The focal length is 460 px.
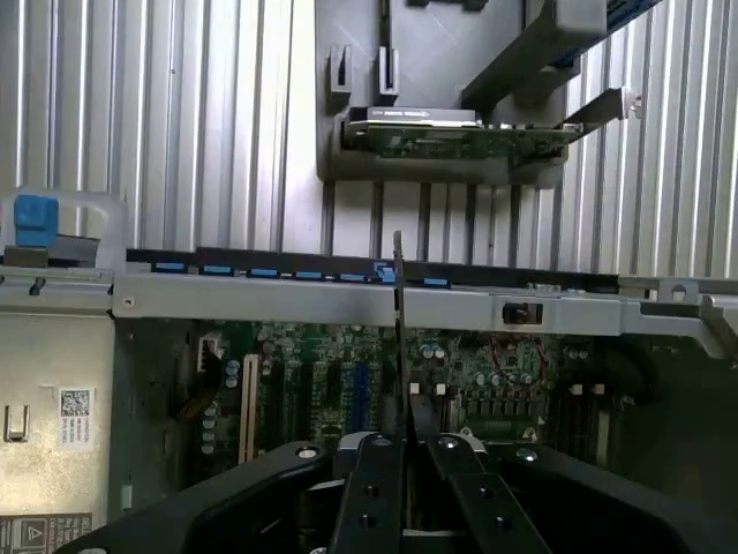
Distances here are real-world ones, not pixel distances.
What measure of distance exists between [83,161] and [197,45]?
12.0 cm

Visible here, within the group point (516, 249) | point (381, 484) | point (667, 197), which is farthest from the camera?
point (667, 197)

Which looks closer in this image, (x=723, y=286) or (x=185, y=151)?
(x=723, y=286)

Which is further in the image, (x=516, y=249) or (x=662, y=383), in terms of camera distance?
(x=516, y=249)

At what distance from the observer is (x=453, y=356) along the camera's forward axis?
0.363 meters

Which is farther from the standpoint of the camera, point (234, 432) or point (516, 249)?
point (516, 249)

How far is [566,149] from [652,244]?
0.496 ft

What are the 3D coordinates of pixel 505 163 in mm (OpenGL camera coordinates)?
(114, 99, -377)

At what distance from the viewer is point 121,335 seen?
0.625 feet

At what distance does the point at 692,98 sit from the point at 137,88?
0.484m

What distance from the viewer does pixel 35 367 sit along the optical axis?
0.176 m

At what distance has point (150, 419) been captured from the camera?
0.241m

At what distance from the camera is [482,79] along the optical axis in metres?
0.328

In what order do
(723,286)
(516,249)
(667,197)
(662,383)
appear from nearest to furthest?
(723,286)
(662,383)
(516,249)
(667,197)

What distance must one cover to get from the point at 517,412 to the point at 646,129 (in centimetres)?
28.4

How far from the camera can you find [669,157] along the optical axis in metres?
0.418

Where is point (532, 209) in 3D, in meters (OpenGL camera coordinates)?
(0.143, 0.063, -0.394)

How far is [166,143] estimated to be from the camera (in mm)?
336

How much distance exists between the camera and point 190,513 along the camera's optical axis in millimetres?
80

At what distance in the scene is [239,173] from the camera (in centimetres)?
34.7

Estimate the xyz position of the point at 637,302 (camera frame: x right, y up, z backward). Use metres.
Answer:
(0.140, -0.011, -0.235)

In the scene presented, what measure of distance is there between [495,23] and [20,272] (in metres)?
0.375

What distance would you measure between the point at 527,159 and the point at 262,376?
0.858 ft
